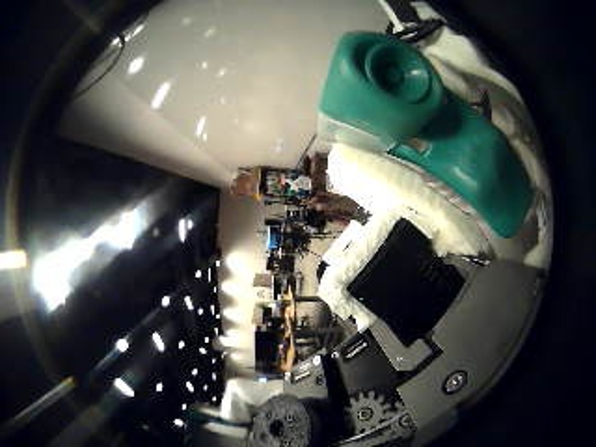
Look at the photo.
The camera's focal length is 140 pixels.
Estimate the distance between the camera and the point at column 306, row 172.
approx. 1.58 m
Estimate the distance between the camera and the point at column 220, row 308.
approx. 5.32 m
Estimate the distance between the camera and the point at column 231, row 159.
approx. 1.89 m
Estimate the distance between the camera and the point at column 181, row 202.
approx. 3.45 m
